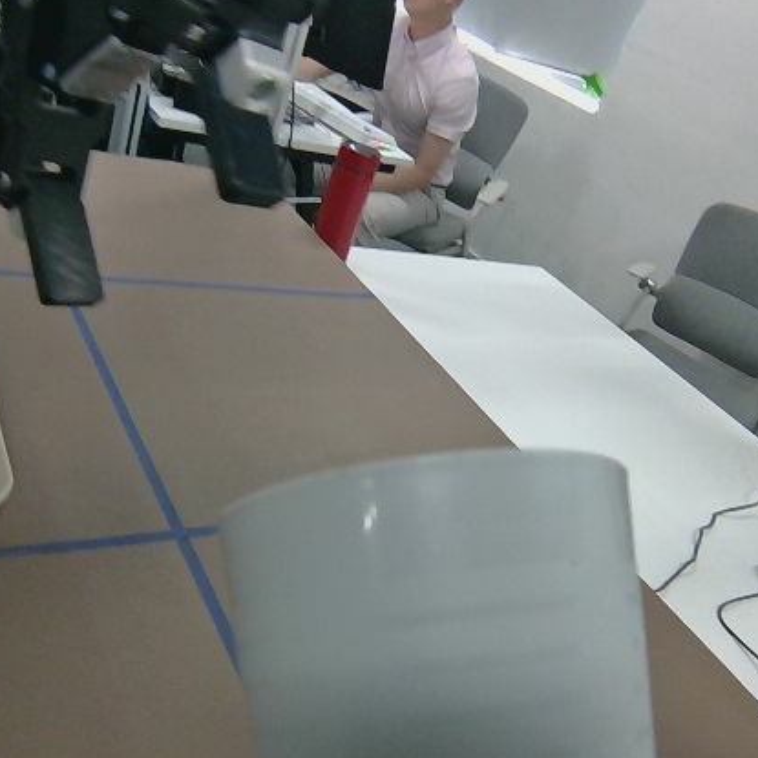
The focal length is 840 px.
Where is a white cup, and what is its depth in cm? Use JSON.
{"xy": [444, 665], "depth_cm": 11.3}
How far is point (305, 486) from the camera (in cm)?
12.0
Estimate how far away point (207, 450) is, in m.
0.73
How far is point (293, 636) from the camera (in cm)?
12.1
